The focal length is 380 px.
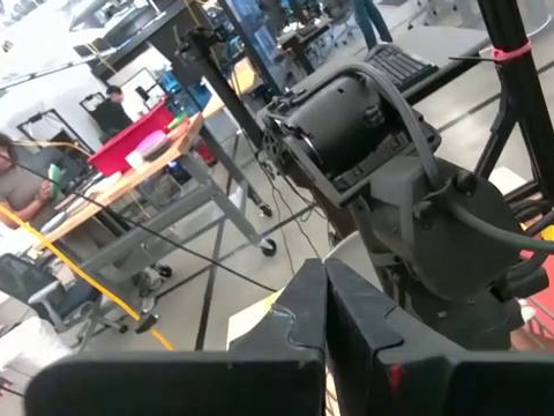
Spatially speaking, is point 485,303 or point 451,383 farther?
point 485,303

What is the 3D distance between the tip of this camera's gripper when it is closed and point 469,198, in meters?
0.118

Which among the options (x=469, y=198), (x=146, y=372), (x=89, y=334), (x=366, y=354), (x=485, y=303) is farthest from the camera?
(x=89, y=334)

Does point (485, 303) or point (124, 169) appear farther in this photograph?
point (124, 169)

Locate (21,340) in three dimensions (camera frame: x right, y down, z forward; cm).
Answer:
(-166.6, 86.3, 248.6)

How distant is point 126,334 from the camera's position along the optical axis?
298.1 centimetres

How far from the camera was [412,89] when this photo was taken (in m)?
1.084

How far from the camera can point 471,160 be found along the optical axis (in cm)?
219.4

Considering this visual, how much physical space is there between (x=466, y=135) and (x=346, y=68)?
8.123 ft

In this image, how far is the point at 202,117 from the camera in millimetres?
2630

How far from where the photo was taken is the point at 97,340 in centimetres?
317.9

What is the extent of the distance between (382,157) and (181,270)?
3.194 m

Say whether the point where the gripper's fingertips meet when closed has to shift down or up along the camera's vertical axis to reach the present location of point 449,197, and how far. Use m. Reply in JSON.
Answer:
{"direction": "up", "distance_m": 0.026}

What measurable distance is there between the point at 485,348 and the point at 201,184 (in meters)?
2.234

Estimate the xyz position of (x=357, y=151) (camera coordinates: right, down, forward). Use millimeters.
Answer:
(54, -38, 251)

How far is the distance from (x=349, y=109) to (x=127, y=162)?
95.50 inches

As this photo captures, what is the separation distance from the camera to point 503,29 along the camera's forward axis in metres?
0.511

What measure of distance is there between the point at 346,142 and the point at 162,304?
303.8cm

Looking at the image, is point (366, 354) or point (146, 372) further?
point (366, 354)

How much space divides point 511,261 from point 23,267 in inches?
138.78

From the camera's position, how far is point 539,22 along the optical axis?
2.872 meters

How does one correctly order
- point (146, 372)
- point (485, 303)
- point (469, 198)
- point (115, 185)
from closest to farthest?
1. point (146, 372)
2. point (469, 198)
3. point (485, 303)
4. point (115, 185)

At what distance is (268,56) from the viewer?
1072 millimetres

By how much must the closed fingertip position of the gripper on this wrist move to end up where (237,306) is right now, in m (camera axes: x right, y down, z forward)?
(-0.269, 0.616, 2.309)

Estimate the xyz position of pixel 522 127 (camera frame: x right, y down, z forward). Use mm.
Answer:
(403, -132, 593)

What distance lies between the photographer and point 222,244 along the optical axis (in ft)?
10.473

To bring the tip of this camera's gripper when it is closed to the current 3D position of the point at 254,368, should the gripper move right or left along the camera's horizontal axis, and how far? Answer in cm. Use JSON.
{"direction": "left", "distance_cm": 1.7}
